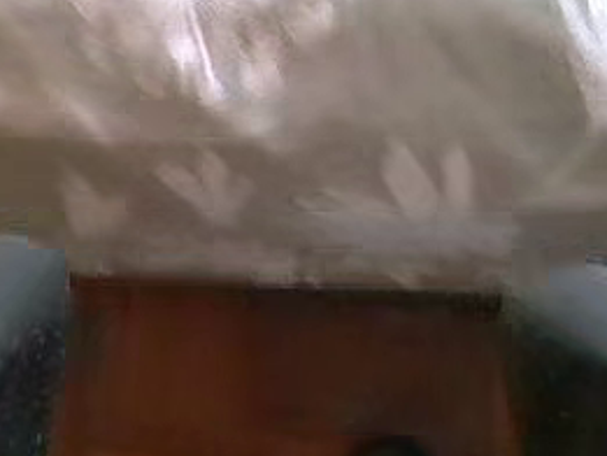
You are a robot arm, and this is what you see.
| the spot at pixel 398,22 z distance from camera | 10.8 inches |
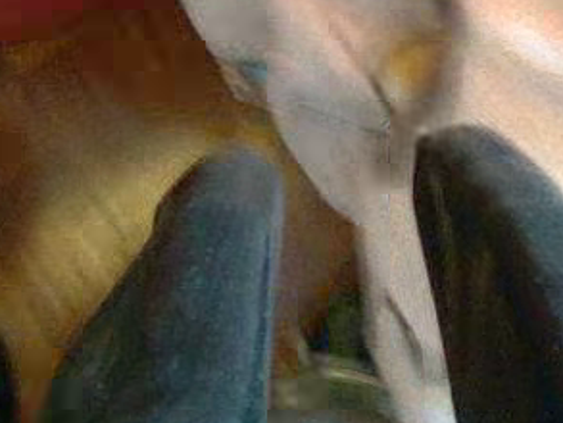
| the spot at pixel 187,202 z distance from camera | 3.2 inches |
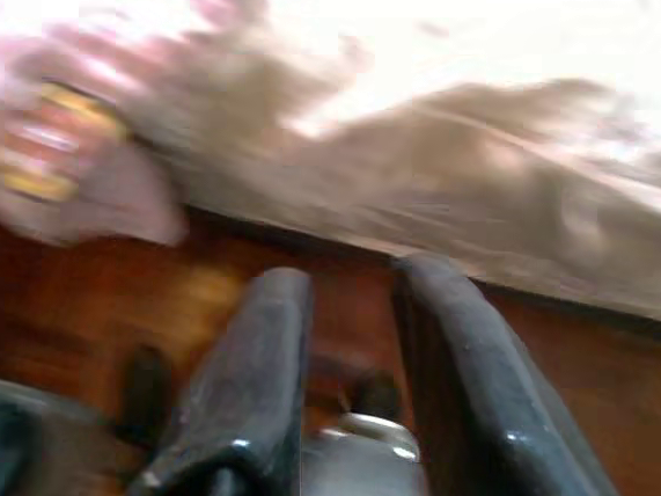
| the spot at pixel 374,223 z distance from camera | 15.9 inches |
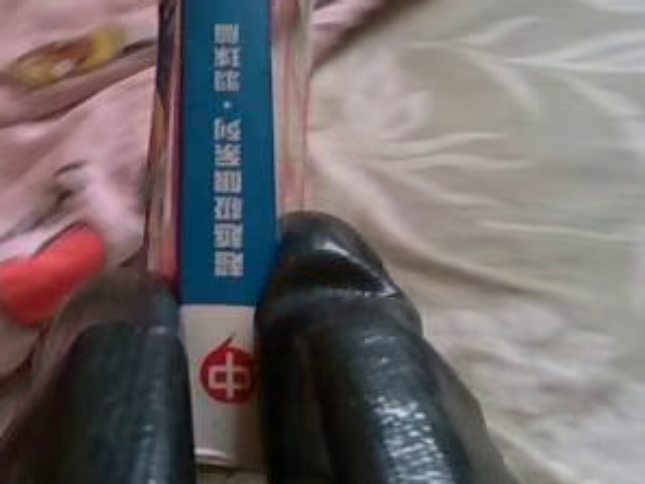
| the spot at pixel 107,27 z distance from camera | 21.5 inches |
